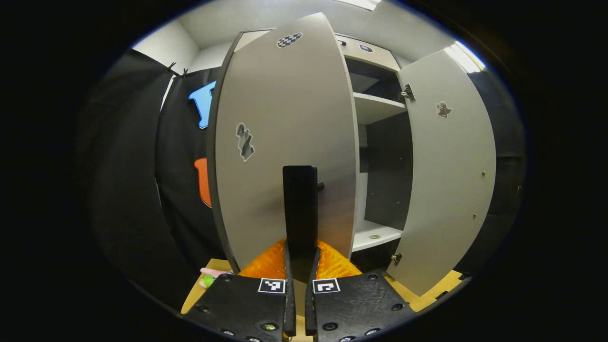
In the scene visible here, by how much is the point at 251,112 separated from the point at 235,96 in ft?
0.189

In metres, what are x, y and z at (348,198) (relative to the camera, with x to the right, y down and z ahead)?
(0.049, 0.029, 0.151)

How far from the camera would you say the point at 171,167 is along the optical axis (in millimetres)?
591

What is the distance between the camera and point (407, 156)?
1.100 feet

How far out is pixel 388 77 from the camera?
0.319 m

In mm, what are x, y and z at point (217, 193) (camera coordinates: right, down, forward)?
(-129, 33, 207)

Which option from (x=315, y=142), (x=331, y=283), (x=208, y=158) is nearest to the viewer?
(x=331, y=283)

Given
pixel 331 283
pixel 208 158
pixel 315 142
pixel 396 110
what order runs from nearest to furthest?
pixel 331 283 < pixel 315 142 < pixel 208 158 < pixel 396 110

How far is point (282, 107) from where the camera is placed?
17.4 centimetres

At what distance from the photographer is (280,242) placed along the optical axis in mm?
139

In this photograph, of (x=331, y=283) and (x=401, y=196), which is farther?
(x=401, y=196)

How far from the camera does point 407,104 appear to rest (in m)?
0.284

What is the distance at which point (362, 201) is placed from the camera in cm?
55.4

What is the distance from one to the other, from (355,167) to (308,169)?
0.052 metres

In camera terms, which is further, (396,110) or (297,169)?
(396,110)

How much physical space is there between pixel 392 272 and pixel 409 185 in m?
0.312

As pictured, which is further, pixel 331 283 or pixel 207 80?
pixel 207 80

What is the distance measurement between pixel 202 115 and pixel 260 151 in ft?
2.350

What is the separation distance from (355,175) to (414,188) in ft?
0.910

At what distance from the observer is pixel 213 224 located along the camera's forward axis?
0.659 meters

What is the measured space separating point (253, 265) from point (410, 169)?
0.408 meters

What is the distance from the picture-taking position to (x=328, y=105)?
0.503 feet

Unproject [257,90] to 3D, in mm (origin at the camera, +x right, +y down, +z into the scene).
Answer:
(-66, -139, 186)
